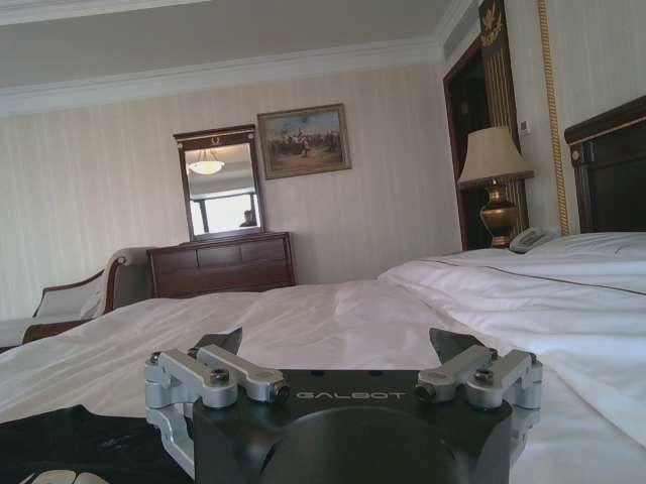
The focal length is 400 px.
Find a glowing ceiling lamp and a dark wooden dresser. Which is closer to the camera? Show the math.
Glowing ceiling lamp: pixel (207, 165), depth ≈ 345.5 cm
Dark wooden dresser: pixel (247, 262), depth ≈ 306.9 cm
Comparison: 306.9 < 345.5
Answer: dark wooden dresser
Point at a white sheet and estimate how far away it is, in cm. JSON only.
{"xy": [364, 323], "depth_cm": 85.1}
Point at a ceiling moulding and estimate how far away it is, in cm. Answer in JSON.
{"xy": [23, 100], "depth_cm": 343.4}
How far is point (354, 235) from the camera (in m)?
3.52
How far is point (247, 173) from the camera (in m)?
3.47
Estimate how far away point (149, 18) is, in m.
2.65
